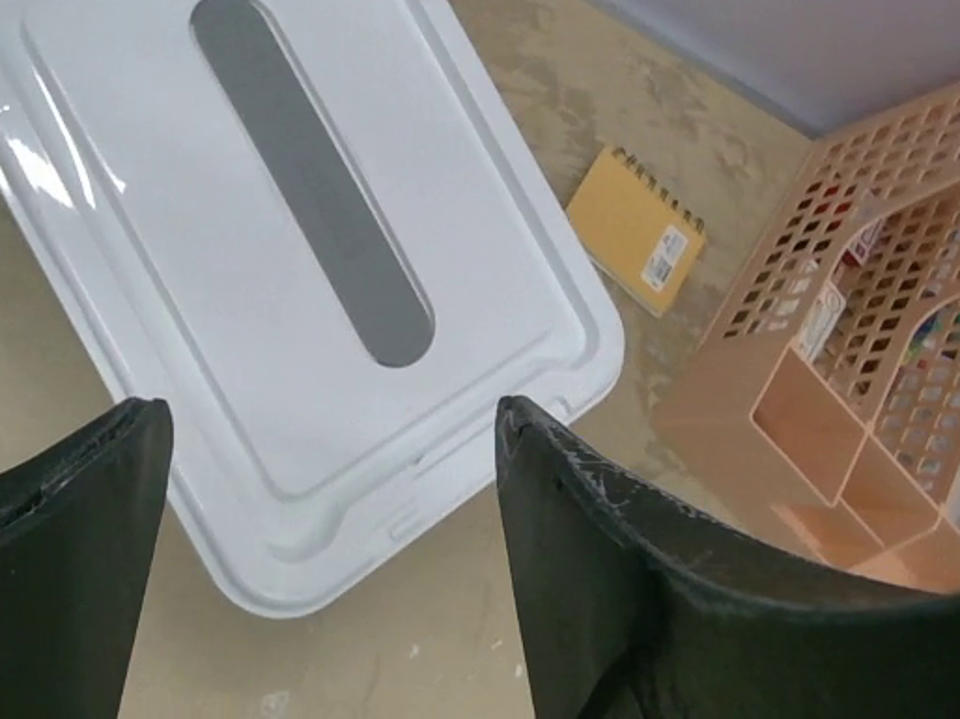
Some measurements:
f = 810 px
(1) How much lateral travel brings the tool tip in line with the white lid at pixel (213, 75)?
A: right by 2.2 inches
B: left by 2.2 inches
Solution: B
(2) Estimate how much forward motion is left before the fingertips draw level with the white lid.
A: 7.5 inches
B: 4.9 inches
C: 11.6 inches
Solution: A
